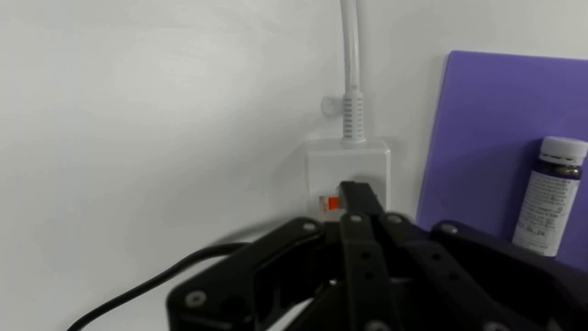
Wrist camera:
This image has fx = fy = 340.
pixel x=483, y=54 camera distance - 8.1 in
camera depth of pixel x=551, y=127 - 8.4 in
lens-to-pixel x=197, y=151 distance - 9.2 in
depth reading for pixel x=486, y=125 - 8.5 in
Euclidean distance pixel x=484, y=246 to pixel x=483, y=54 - 5.7 in
